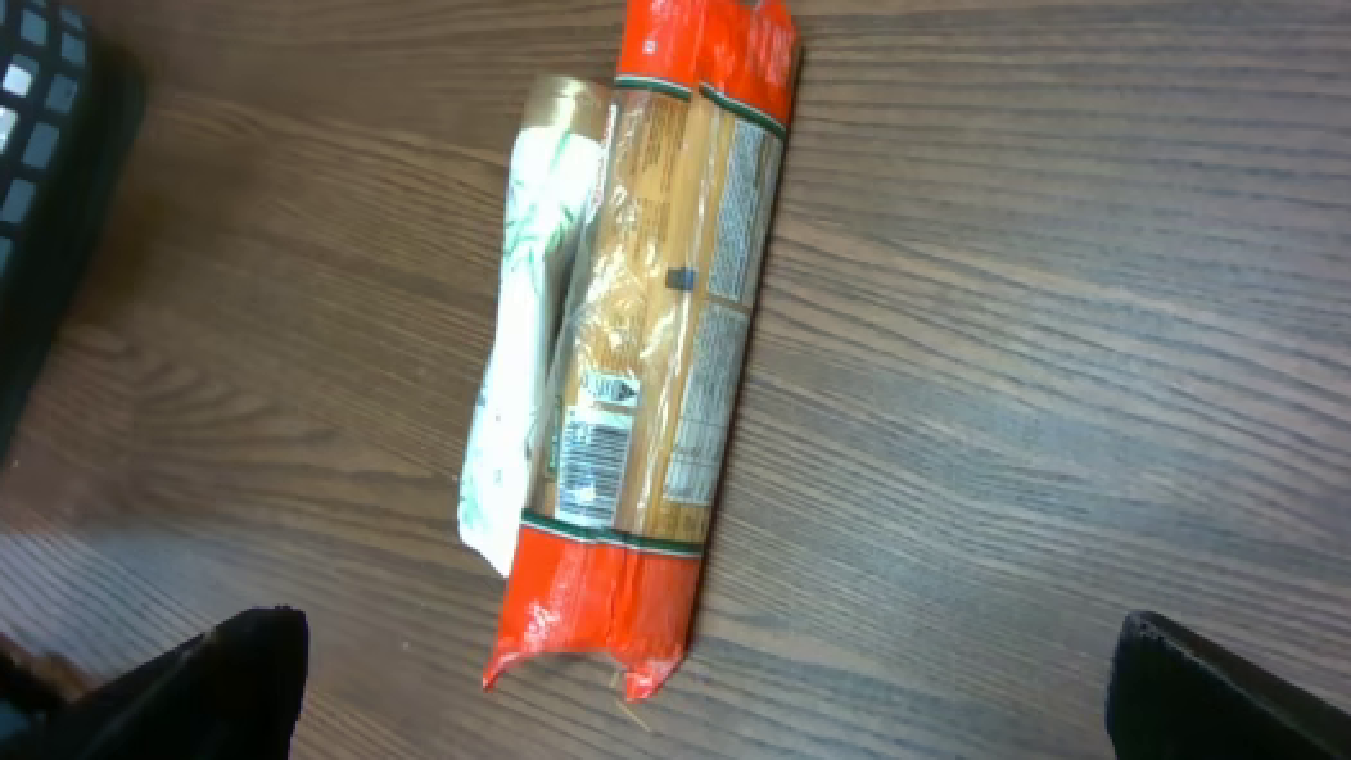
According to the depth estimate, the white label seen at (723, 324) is 346 mm from the camera.
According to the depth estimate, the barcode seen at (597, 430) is 322 mm from the camera.
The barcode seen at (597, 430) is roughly 25 mm across.
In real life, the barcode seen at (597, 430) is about 44 mm long.
